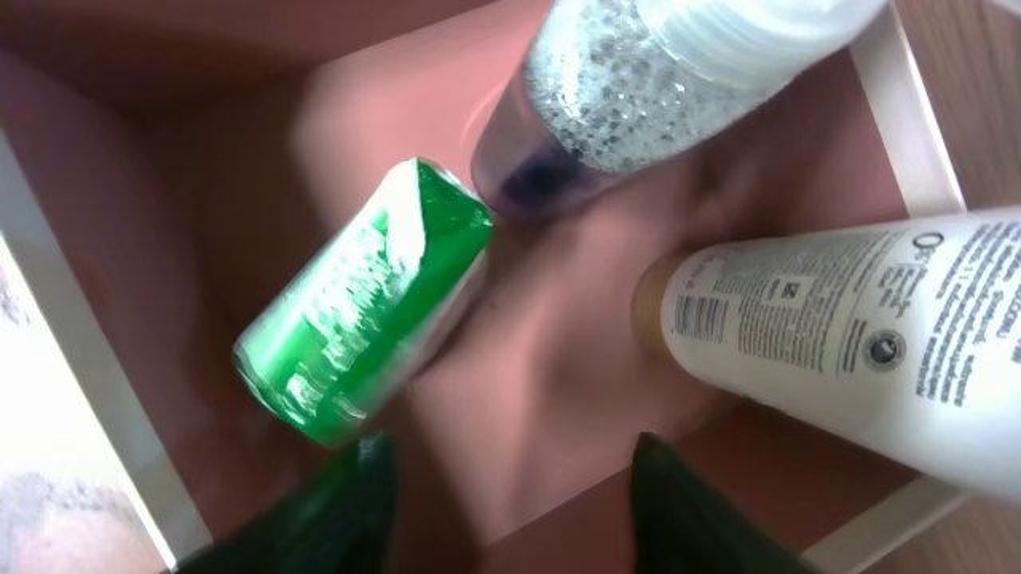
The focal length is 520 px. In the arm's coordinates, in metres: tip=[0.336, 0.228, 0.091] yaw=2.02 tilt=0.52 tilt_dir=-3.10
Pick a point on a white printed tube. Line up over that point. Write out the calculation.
White printed tube: at (852, 324)
Where the gripper would land: (447, 390)
Offset right in the picture ≈ 0.076 m
Offset up in the picture ≈ 0.028 m
Picture right, in the arm's axes = (cos(yaw), sin(yaw)) = (cos(2.02), sin(2.02)) = (-0.434, 0.901)
Picture up, in the arm's axes = (-sin(yaw), cos(yaw)) = (-0.901, -0.434)
Move = offset right · picture right + offset up · picture up = 0.076 · (-0.434, 0.901) + 0.028 · (-0.901, -0.434) = (-0.058, 0.056) m
New position = tip + move = (0.336, 0.228) + (-0.058, 0.056) = (0.278, 0.284) m
Length of the move = √((-0.058)² + 0.056²) = 0.081 m
Lined up already (within 0.02 m)? 0.081 ≥ 0.02, so no
